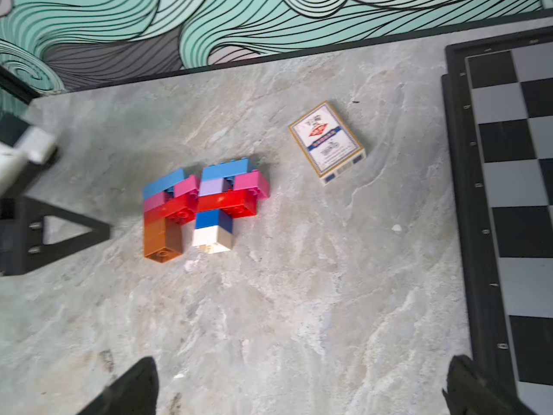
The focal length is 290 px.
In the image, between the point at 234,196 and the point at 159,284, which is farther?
the point at 159,284

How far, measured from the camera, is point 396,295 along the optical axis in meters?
0.266

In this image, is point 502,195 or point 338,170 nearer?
point 502,195

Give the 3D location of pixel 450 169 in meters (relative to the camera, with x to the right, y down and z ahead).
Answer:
(0.179, -0.036, 0.287)

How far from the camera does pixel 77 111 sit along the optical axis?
59.8cm

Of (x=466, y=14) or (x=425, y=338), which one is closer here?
(x=425, y=338)

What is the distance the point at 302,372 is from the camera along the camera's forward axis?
0.891ft

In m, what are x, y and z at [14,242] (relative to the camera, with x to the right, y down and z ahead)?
(-0.243, 0.030, 0.291)

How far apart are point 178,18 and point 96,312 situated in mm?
425

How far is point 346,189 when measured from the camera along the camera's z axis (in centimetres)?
32.4

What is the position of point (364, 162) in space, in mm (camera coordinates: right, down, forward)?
(102, -48, 328)

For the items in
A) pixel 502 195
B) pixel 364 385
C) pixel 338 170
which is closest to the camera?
pixel 502 195

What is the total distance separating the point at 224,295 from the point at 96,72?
0.561m

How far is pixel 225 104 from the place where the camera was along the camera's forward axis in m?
0.448

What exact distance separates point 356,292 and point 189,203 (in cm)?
22.4

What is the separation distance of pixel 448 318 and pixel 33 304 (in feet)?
1.728

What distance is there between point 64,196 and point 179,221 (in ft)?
0.821

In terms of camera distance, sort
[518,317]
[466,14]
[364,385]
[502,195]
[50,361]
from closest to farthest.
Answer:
[518,317] → [502,195] → [364,385] → [466,14] → [50,361]

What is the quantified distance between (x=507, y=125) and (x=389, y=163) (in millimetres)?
109

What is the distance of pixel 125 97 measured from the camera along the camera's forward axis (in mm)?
555

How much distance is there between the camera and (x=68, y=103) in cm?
62.5

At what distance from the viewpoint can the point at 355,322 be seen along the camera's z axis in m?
0.271

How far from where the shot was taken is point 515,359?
0.619ft
